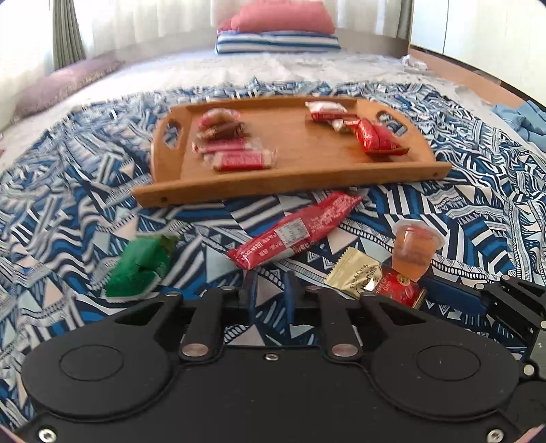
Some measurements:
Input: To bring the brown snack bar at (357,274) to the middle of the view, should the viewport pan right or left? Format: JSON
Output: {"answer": "right"}
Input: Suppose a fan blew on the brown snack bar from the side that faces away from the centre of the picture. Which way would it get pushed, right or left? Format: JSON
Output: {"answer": "left"}
